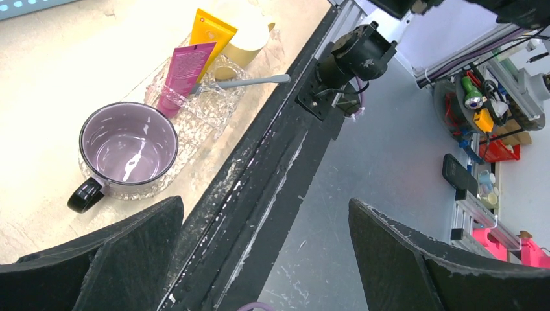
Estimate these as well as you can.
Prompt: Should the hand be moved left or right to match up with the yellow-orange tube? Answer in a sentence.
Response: The side of the gripper that the yellow-orange tube is on is the left.

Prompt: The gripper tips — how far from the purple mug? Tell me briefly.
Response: Distance from the fingertips to the purple mug: 11in.

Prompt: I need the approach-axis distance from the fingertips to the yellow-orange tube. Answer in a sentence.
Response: The approach-axis offset between the TCP and the yellow-orange tube is 9in.

